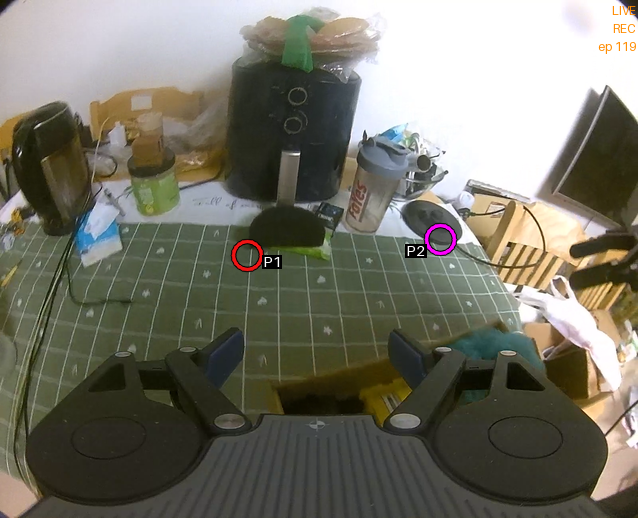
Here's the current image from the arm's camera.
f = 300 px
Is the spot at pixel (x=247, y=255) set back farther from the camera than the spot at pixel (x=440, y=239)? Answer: No.
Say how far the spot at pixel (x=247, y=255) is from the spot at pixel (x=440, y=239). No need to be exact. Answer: About 0.40 metres.
